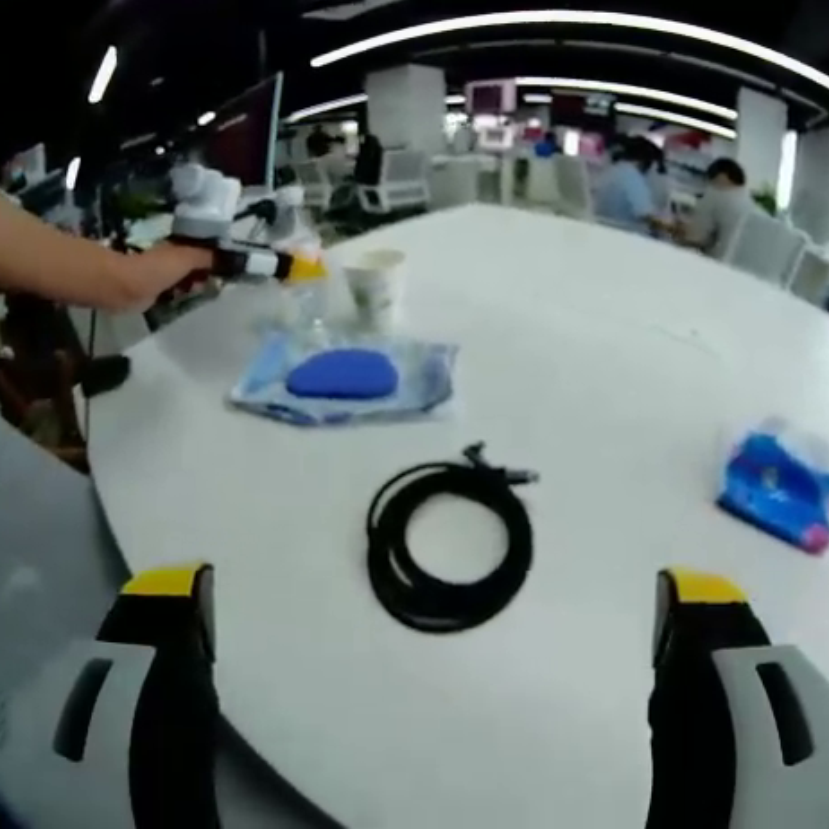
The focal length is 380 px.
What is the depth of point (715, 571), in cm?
18.5
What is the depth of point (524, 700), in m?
0.147
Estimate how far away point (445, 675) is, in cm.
16.2
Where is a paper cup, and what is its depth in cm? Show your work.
Location: (372, 273)
Opposite edges: (350, 290), (401, 290)
Size in the image = 401 - 350 = 51 px
True size ≈ 5.6 cm
Distance = focal length × true size / size in the image = 380 × 5.6 / 51 = 41.7 cm
